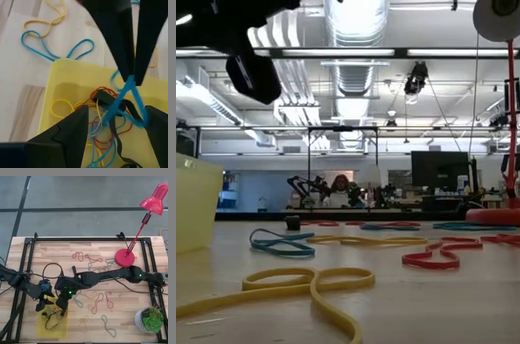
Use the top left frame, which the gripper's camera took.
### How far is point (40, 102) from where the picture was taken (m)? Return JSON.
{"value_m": 0.241}

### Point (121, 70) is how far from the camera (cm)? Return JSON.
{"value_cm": 10.4}

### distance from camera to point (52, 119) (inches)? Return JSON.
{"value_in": 9.3}

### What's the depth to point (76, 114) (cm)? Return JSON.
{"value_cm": 8.9}

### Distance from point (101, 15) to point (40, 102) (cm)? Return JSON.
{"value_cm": 18.5}

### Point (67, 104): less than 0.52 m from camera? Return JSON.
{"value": true}

